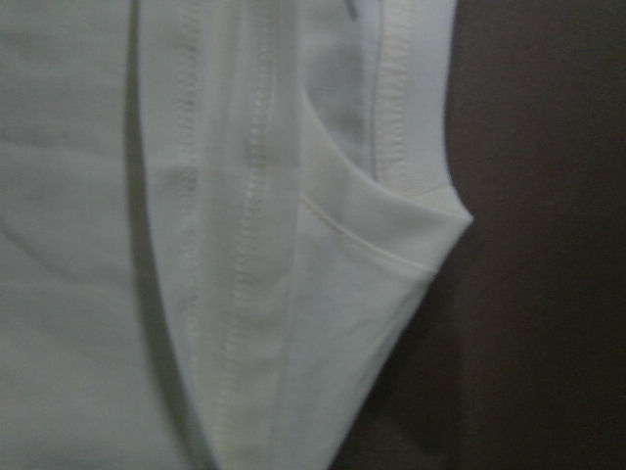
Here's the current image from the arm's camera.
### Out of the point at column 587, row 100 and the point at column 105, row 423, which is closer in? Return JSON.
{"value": "point at column 105, row 423"}

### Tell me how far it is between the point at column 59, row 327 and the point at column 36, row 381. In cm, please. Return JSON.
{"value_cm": 1.8}

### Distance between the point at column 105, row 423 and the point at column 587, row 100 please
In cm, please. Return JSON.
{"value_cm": 21.1}

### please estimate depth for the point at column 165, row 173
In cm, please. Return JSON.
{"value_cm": 15.2}

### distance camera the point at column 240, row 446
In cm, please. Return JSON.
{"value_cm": 15.3}

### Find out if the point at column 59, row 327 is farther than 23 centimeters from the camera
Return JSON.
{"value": false}

